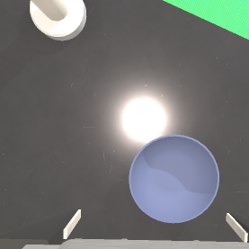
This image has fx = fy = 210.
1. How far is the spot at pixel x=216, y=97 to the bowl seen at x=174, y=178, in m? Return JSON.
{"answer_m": 0.169}
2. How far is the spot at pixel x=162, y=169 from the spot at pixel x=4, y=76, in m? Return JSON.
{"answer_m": 0.330}
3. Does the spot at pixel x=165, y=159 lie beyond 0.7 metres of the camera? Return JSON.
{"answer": false}
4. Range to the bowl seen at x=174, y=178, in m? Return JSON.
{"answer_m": 0.372}
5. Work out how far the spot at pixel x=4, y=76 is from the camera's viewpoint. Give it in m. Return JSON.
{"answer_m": 0.406}
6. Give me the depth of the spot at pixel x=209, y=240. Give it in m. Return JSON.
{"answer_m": 0.370}
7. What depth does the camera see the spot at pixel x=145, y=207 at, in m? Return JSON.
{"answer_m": 0.350}
